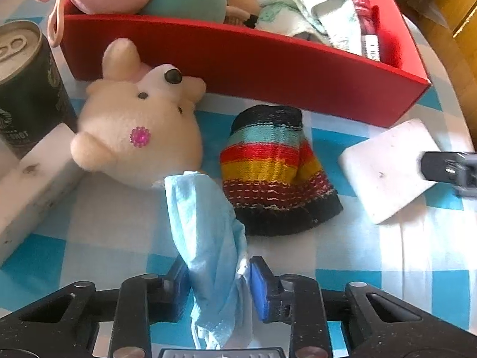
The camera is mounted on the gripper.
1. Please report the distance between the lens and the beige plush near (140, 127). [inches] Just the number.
6.0
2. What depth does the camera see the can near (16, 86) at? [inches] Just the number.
4.9
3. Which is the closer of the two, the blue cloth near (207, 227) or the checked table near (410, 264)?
blue cloth
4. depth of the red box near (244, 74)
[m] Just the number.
0.212
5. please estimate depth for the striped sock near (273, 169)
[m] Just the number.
0.185
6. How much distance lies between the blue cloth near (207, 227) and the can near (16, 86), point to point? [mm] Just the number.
119
